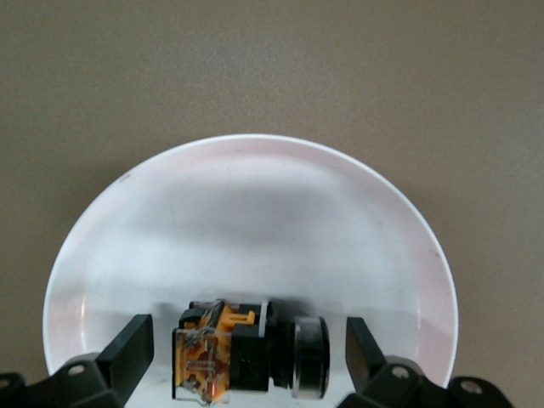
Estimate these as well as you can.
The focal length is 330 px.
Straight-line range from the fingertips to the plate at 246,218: 54mm.
